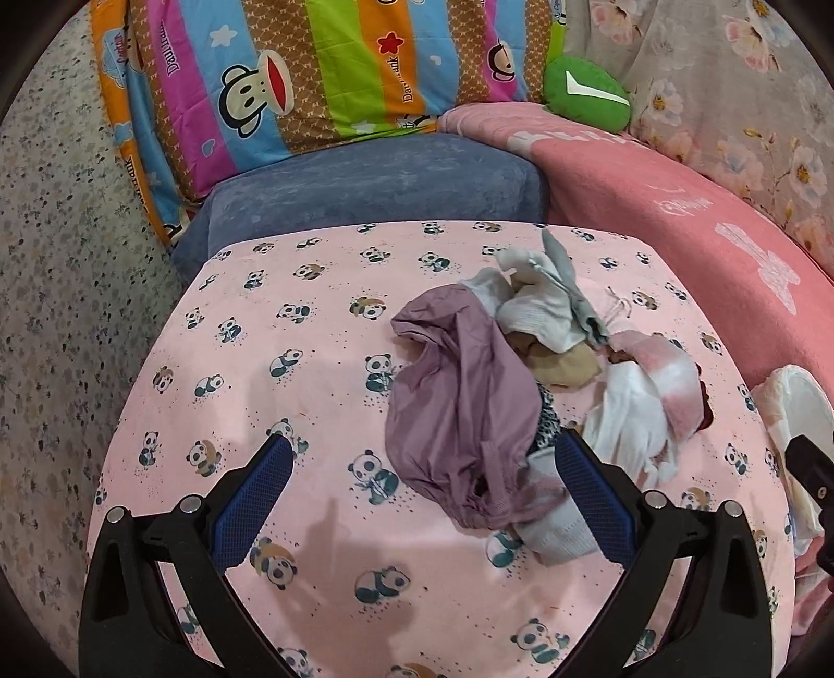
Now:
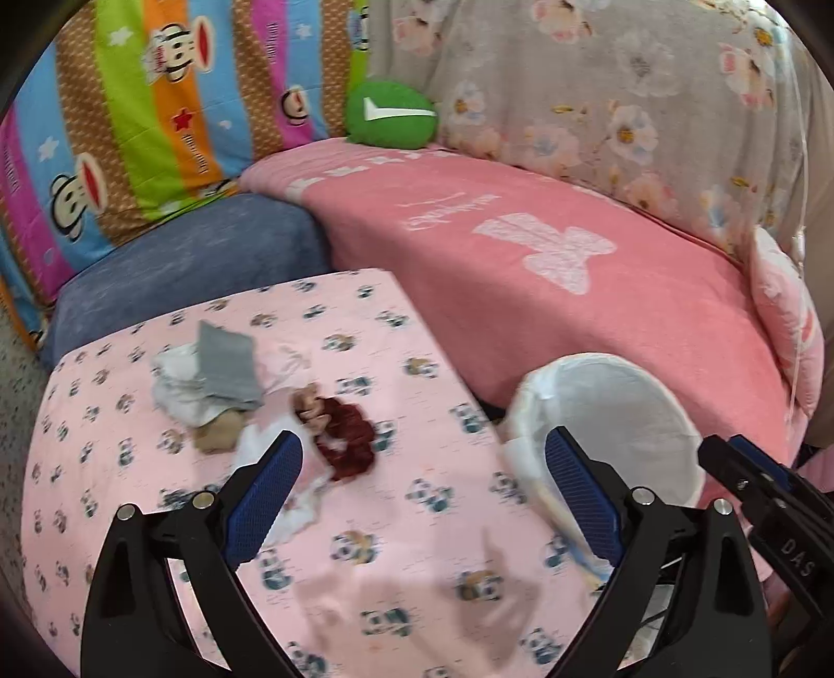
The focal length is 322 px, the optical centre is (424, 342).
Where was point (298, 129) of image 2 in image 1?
[502, 85]
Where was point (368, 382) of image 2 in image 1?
[680, 345]
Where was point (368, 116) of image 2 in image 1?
[569, 89]
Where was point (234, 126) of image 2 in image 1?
[444, 64]
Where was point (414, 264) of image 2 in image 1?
[666, 245]
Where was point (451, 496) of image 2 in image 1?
[747, 462]
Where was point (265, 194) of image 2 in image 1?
[476, 138]
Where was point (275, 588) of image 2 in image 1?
hidden
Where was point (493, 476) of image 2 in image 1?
[765, 450]
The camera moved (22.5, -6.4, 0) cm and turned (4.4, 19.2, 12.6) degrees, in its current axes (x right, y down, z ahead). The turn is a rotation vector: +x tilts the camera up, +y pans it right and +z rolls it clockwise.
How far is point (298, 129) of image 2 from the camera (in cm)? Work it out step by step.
In image 1: (502, 85)
Lens distortion: too large to triangulate
Estimated depth ≈ 85.4 cm
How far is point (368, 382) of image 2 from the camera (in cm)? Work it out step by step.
In image 1: (680, 345)
Lens distortion: too large to triangulate
Estimated depth ≈ 33.0 cm
